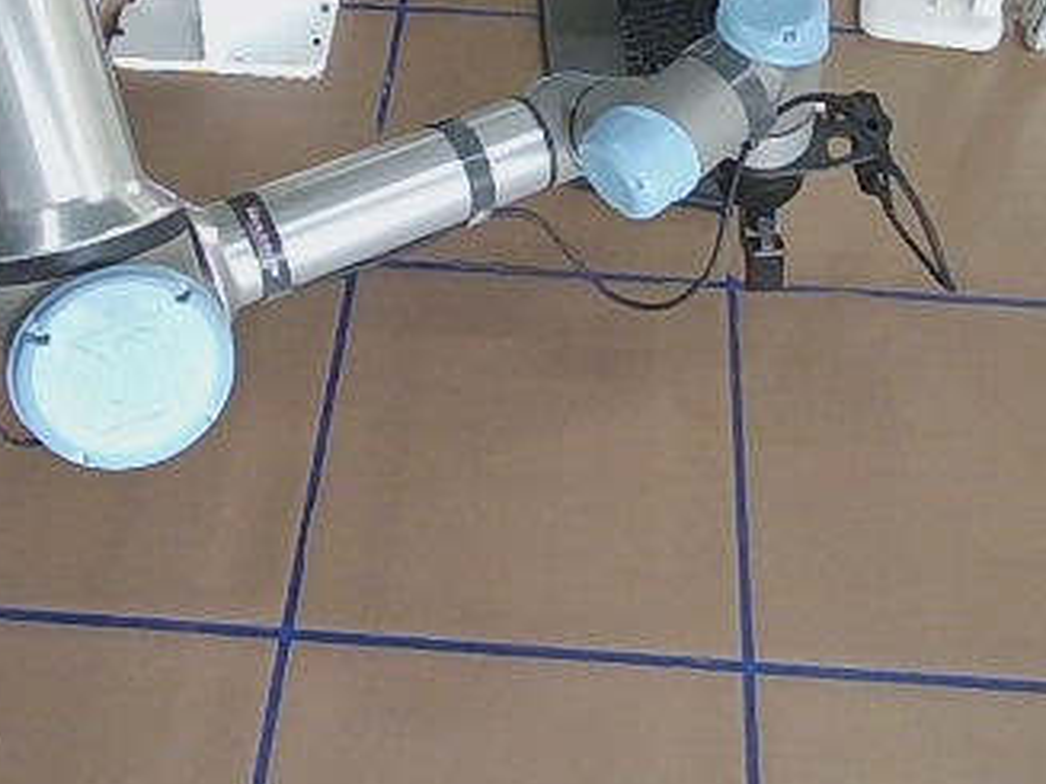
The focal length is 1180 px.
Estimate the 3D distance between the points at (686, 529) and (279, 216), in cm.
49.3
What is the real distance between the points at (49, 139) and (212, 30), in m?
0.811
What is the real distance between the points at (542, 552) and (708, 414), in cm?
21.8
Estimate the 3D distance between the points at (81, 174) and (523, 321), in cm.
64.2
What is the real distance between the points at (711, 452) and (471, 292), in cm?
29.8
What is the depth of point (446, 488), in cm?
110.5
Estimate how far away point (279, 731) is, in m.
0.978
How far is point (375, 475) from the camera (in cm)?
111.3
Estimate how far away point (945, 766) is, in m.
0.960
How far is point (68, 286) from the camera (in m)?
0.606
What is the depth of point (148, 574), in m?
1.055
